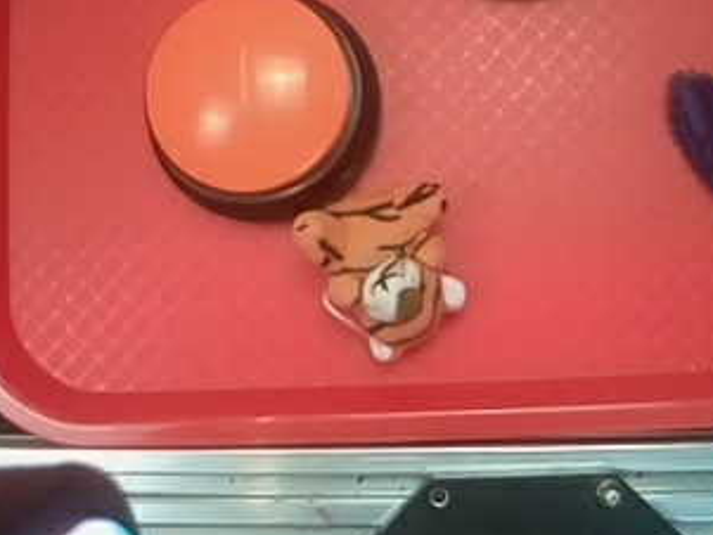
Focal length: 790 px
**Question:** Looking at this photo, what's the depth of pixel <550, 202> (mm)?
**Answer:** 297 mm

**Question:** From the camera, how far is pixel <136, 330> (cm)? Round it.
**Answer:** 31 cm

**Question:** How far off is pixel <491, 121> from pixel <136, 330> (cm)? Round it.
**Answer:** 16 cm

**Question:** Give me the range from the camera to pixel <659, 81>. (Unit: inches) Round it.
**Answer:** 12 in

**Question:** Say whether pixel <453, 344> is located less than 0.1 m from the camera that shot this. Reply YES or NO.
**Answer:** NO

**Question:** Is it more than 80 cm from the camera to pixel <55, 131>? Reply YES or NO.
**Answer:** NO

